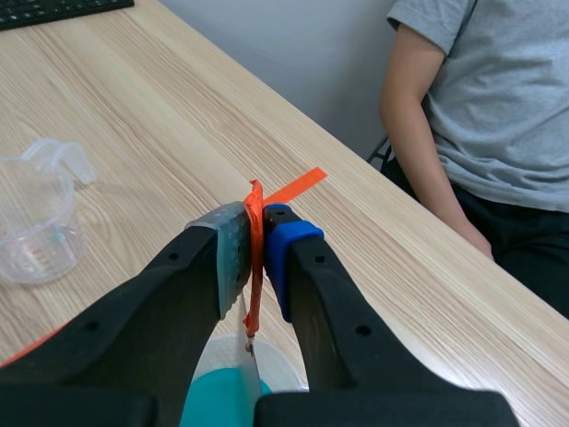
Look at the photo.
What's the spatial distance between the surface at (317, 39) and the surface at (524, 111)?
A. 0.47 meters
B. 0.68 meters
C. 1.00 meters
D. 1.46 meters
A
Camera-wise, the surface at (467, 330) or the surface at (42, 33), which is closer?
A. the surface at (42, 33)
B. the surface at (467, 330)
B
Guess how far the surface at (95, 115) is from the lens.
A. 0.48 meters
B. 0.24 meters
A
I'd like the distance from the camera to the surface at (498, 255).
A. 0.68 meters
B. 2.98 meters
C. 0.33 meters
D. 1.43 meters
A
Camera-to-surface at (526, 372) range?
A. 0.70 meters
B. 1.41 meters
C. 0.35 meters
C
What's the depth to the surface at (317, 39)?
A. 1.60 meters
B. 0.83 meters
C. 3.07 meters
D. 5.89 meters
B
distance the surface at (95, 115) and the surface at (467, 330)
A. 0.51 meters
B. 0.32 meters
A
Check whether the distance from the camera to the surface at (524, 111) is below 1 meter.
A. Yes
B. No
A
